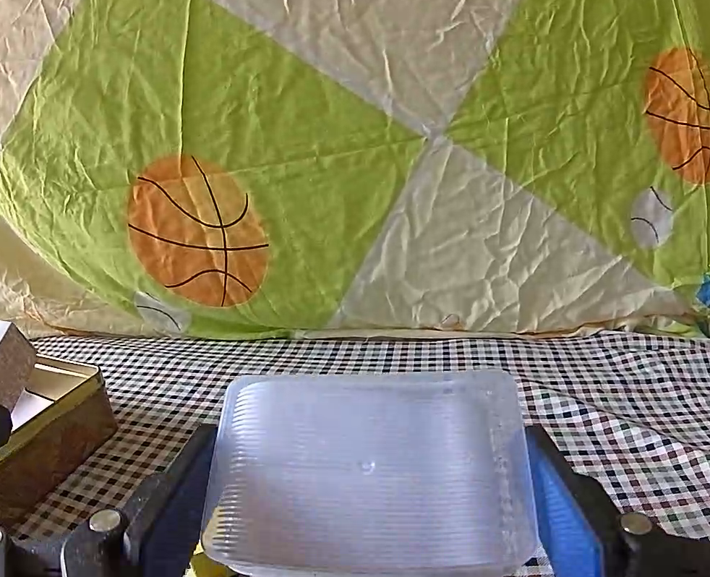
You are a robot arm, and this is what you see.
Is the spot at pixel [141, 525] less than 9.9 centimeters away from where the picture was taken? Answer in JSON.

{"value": true}

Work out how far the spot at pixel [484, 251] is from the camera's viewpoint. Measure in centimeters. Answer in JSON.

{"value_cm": 42.5}

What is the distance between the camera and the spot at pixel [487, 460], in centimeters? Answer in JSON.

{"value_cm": 9.6}

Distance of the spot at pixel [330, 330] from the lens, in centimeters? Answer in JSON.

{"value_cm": 46.2}

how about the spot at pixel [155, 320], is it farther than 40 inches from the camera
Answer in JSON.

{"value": false}

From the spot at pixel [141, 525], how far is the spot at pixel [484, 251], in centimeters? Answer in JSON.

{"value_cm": 40.2}

